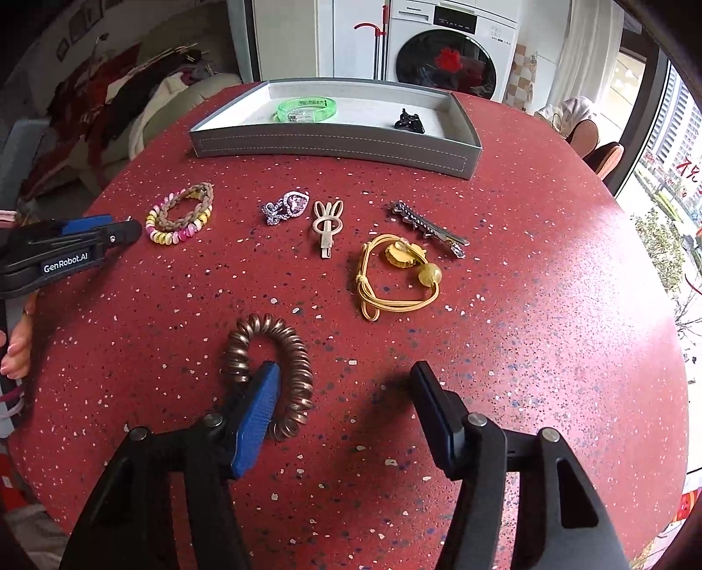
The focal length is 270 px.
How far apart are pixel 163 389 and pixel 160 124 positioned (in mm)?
1113

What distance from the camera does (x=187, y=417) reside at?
0.112m

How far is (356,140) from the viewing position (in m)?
0.207

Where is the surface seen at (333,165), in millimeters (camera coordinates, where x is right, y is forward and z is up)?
(-9, 220, 120)

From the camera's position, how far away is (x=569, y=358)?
0.125 metres

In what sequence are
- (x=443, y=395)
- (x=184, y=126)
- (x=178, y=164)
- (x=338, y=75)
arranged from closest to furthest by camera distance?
(x=443, y=395) < (x=178, y=164) < (x=184, y=126) < (x=338, y=75)

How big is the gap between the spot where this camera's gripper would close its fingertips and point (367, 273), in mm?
61

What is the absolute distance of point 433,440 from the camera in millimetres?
78

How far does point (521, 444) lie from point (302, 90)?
18.77 inches

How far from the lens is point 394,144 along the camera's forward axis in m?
0.203

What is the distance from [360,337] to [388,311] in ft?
0.071

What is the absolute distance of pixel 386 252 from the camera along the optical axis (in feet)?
0.524

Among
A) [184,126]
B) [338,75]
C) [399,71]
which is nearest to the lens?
[184,126]

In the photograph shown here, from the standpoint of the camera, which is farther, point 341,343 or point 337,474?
point 341,343

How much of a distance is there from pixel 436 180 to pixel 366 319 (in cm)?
15.2

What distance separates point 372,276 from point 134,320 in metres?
0.159

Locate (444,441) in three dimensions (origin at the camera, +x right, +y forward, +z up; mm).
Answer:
(30, 68, -42)

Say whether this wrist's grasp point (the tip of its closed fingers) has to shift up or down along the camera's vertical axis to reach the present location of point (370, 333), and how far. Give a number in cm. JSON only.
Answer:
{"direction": "up", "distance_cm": 1.9}

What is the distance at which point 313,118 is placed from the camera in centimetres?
26.2

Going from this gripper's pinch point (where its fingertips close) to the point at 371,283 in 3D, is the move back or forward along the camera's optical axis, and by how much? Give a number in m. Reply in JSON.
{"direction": "forward", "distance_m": 0.025}

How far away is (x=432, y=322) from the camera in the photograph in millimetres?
141

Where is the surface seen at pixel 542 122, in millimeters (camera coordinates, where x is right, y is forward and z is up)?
(451, 383, 402)

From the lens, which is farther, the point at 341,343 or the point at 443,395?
the point at 341,343

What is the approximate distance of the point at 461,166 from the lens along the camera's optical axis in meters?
0.204

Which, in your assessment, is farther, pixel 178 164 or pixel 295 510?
pixel 178 164

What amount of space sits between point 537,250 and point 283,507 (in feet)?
0.782

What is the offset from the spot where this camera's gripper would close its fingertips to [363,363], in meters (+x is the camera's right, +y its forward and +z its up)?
(0.009, 0.001, 0.005)
